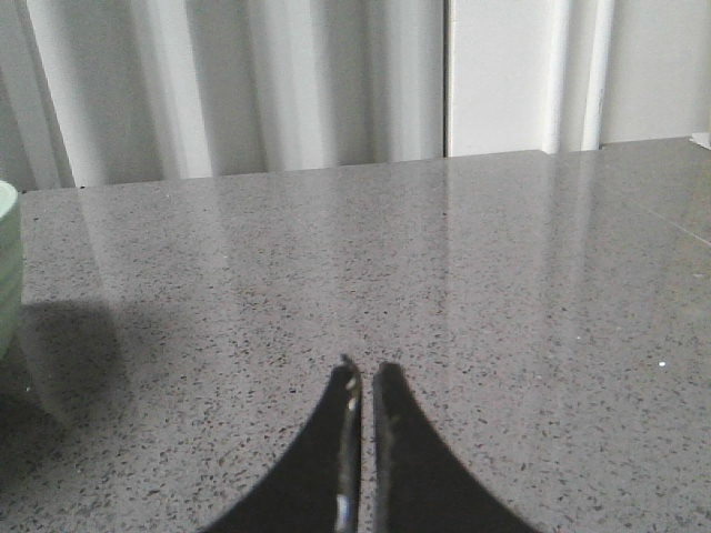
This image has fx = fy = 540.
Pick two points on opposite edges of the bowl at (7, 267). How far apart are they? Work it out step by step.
Actual size ≈ 7.5 cm
Edges: (12, 185), (12, 339)
Size in pixels = 339 − 185 = 154 px
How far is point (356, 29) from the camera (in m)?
0.621
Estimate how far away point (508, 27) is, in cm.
60.9
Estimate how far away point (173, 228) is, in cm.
49.0
